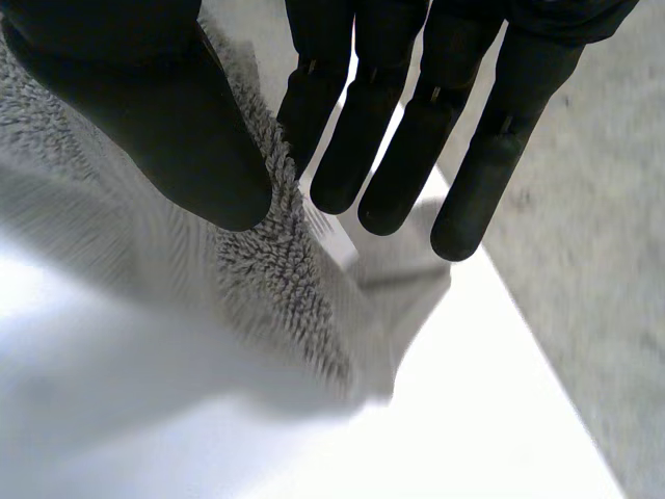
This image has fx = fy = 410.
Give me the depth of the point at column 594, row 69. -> 44.5 cm
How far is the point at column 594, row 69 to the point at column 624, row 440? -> 41.9 cm
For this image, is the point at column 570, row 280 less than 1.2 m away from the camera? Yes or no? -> yes
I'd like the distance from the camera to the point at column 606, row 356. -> 46.6 cm
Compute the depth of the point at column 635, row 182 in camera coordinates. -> 43.3 cm
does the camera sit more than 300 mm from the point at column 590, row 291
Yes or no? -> yes
